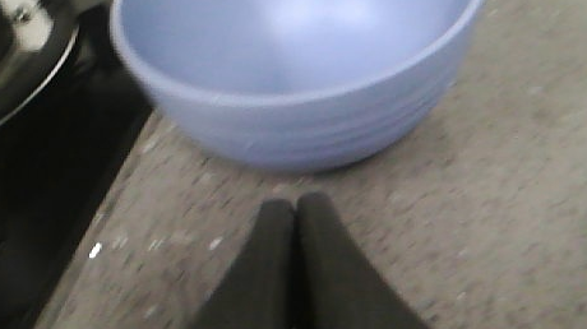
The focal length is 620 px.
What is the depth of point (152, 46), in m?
0.263
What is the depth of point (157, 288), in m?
0.235
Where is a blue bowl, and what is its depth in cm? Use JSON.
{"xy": [295, 28], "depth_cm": 31.8}
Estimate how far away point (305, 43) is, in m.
0.314
